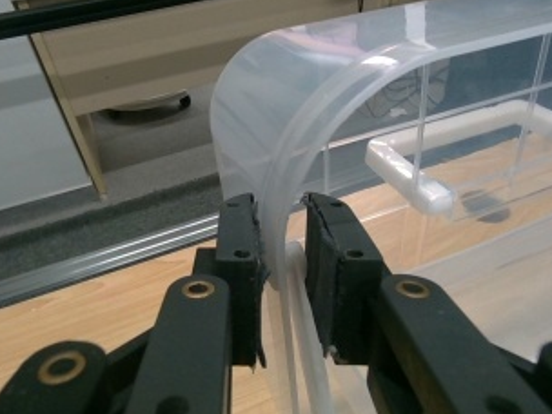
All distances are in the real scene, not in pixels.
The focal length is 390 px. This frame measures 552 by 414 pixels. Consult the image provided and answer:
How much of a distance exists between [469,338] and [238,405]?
0.28m

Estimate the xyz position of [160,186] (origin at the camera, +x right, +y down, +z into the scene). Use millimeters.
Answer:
(-427, -77, 1419)

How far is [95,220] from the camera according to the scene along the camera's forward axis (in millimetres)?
1294

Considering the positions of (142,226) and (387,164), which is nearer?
(387,164)

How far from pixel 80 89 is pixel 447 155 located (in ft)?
3.90

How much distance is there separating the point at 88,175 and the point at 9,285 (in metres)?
0.43

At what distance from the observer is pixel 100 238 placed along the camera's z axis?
1.24m

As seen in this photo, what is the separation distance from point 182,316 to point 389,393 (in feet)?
0.12

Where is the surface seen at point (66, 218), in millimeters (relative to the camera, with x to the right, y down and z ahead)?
(-730, 41, 1304)

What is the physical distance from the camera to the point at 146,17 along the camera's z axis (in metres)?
1.10

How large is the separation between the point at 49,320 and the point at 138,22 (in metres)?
1.01

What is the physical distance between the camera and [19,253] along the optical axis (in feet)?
3.90

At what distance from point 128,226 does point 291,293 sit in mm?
1275

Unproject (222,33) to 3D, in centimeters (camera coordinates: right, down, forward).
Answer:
(-17.2, -55.3, 123.3)

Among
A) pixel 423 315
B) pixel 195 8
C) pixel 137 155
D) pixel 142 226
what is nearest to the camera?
pixel 423 315

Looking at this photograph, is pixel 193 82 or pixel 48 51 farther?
pixel 193 82

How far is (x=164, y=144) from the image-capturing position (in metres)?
1.60

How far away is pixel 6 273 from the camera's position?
1.14 m

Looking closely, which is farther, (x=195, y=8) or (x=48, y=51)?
(x=195, y=8)

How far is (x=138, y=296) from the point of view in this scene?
37.4cm

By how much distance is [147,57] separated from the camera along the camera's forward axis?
1.18 m

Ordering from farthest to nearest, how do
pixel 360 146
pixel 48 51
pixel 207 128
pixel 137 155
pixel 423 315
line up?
pixel 207 128
pixel 137 155
pixel 48 51
pixel 360 146
pixel 423 315

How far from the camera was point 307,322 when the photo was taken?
0.329 feet
